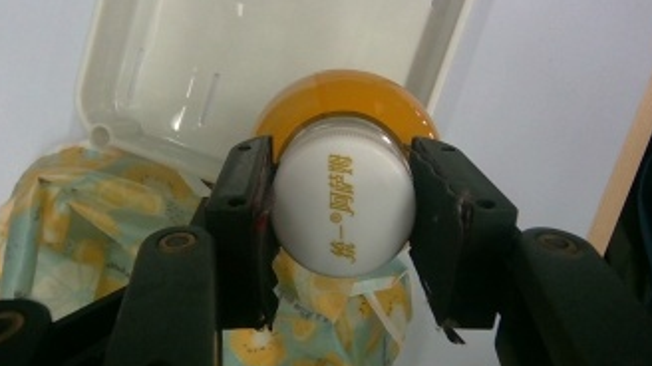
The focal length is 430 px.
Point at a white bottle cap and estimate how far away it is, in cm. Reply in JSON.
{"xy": [344, 205], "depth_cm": 9.3}
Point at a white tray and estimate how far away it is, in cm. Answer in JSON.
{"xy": [247, 4], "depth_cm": 27.6}
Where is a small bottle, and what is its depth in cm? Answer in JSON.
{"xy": [346, 239], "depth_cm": 9.4}
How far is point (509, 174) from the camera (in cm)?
27.6
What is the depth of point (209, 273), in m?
0.066
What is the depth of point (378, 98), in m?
0.119
